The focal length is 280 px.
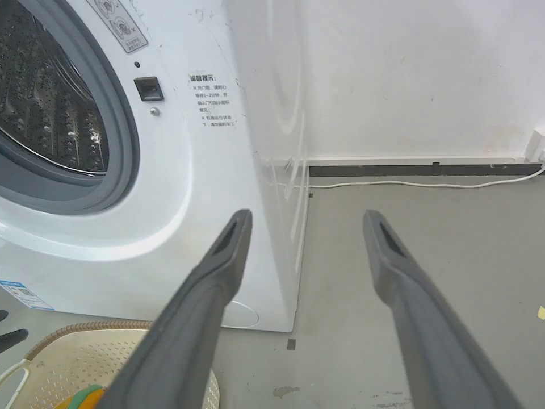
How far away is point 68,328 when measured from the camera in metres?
0.46

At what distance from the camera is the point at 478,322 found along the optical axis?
0.50 metres

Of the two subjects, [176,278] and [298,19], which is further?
[298,19]

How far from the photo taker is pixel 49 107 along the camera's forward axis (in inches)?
19.21

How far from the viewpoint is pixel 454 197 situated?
2.472 ft

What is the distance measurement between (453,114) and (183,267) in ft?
2.52

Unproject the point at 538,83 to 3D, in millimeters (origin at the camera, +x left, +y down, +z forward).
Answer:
(-677, -310, 619)

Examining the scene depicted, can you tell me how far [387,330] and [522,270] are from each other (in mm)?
351

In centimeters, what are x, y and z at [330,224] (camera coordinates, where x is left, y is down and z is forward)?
(-15.9, 5.3, 75.8)

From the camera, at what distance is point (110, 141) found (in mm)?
319

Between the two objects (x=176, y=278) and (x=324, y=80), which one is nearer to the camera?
(x=176, y=278)

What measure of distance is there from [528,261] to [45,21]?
0.90 meters

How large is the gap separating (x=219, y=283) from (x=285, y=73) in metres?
0.42

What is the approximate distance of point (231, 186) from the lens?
1.006 feet

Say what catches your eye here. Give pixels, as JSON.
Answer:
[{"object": "white cable", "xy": [420, 184]}]

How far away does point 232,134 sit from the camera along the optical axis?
264mm

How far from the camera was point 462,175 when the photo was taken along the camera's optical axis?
0.80 meters

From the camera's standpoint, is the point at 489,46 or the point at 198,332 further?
the point at 489,46
